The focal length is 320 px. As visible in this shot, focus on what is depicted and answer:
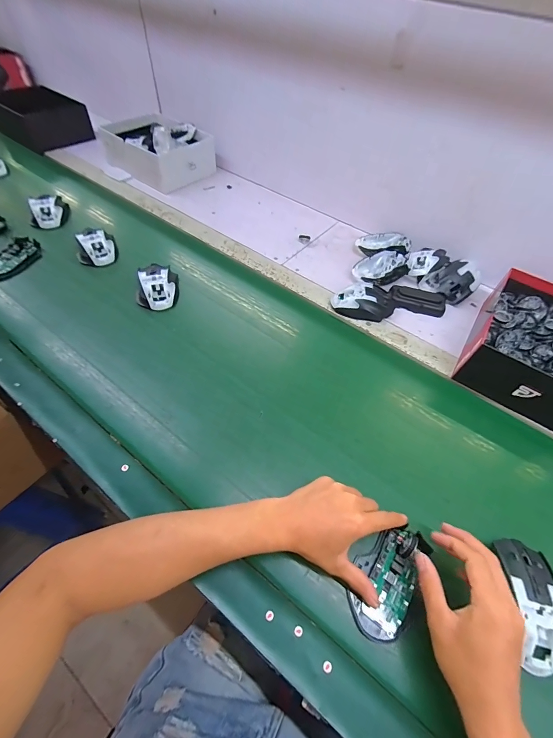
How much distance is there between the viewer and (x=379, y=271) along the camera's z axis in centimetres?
66.1

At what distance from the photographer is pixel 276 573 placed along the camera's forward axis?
353 mm

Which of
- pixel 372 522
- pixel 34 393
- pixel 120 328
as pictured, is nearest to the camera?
pixel 372 522

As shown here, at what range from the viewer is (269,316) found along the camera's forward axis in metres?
0.58

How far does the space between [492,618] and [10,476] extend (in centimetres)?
76.2

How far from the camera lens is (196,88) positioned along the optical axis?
2.972 ft

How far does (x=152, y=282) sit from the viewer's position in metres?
0.57

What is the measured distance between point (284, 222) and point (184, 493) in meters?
0.65

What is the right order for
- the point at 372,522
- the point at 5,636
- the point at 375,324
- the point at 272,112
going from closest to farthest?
1. the point at 5,636
2. the point at 372,522
3. the point at 375,324
4. the point at 272,112

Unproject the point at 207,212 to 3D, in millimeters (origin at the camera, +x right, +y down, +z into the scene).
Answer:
(-169, -382, 775)

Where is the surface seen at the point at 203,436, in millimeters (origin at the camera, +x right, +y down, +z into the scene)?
(-100, 93, 436)

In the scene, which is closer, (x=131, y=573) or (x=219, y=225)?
(x=131, y=573)

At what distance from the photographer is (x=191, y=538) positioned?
12.28 inches

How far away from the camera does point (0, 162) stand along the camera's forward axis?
0.82 meters

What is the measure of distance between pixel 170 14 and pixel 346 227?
70.3cm

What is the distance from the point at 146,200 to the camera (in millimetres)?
766

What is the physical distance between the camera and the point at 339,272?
2.220 ft

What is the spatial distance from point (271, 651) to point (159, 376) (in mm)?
366

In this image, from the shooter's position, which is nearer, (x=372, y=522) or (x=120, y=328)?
(x=372, y=522)

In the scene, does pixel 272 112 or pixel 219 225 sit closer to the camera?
pixel 219 225

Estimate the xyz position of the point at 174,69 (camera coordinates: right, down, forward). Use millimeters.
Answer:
(-283, -827, 876)

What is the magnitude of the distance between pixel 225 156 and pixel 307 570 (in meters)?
1.13

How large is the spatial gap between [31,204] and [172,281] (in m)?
0.39
